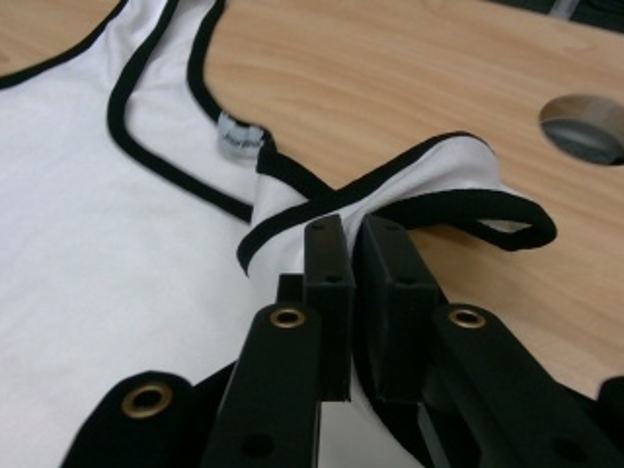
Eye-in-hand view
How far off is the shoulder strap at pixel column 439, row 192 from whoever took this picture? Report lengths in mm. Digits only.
130
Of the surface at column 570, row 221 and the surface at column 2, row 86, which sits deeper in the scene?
surface at column 2, row 86
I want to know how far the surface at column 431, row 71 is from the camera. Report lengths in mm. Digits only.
234
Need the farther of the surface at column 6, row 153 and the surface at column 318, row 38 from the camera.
surface at column 318, row 38
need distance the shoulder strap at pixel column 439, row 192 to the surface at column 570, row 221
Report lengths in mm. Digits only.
84
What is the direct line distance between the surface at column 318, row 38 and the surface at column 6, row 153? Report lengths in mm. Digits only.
183
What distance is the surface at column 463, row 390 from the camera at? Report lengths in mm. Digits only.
58
